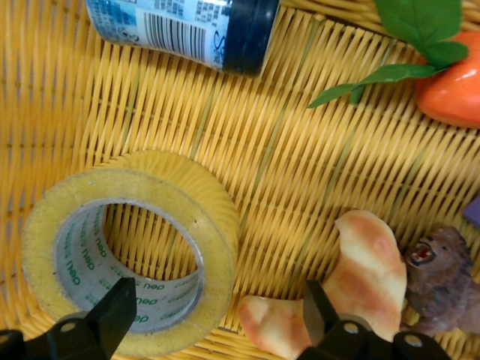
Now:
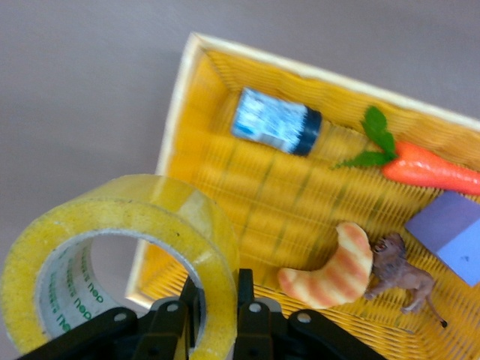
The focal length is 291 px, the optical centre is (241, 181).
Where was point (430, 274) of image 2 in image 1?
out of view
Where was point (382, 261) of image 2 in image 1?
[426, 282]
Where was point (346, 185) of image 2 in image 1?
[350, 143]
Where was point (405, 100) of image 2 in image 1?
out of view
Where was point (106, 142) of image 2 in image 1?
out of view
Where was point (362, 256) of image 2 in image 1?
[387, 275]
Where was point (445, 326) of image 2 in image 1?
out of view
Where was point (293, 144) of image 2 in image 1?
[222, 35]
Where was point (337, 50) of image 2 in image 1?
out of view
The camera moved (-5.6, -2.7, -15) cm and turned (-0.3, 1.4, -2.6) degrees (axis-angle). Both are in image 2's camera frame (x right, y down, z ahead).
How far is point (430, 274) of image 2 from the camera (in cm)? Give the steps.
Same point in image 1: out of view, so can't triangulate
Depth by eye ≈ 34.4 cm
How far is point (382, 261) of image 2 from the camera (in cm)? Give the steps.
Same point in image 1: (426, 282)
Lens distortion: small
With the camera's turn undone = (426, 282) rotated by (0.3, -1.4, 2.6) degrees = (411, 287)
Disparity in x = 411 − 382 = 29 px
Pixels from centre = 411 − 241 = 170 px
Depth = (focal length × move right − pixels from centre × move ahead) ÷ disparity = (291 × (-5.6) − 170 × (-15)) ÷ 29 = (-1629.6 − (-2550)) ÷ 29 = 920.4 ÷ 29 = 31.7 cm
